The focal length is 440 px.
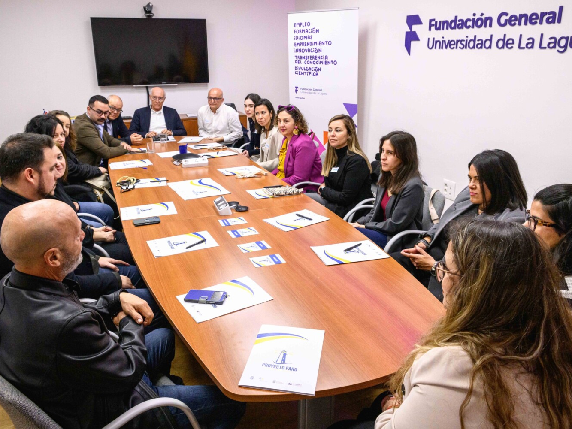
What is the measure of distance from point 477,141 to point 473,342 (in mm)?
3262

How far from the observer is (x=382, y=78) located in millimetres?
5122

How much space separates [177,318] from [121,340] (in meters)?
0.22

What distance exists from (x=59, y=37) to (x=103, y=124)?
7.92 feet

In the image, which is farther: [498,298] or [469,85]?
[469,85]

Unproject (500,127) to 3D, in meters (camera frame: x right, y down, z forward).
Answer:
(1.78, -0.73, 3.61)

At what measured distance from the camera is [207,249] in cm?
236

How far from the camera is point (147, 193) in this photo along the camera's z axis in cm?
336

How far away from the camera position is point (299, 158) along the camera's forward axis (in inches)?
160

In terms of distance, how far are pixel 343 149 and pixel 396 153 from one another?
72 cm

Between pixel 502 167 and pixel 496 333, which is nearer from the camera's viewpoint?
pixel 496 333

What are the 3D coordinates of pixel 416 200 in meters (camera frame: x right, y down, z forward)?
(0.88, -0.09, 2.95)

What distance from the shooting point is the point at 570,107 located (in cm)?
305

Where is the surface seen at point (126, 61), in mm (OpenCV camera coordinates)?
(-2393, -2295, 6662)

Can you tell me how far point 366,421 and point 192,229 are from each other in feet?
4.99

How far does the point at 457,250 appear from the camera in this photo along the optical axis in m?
1.13

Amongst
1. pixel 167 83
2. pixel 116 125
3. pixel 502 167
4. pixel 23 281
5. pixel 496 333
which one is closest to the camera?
pixel 496 333

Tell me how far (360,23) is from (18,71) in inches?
188

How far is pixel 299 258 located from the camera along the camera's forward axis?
2.25 meters

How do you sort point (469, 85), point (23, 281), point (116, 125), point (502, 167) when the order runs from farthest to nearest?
point (116, 125) > point (469, 85) > point (502, 167) > point (23, 281)

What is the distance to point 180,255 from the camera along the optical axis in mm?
2295

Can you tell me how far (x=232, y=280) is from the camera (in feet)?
6.59

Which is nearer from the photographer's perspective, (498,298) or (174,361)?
(498,298)
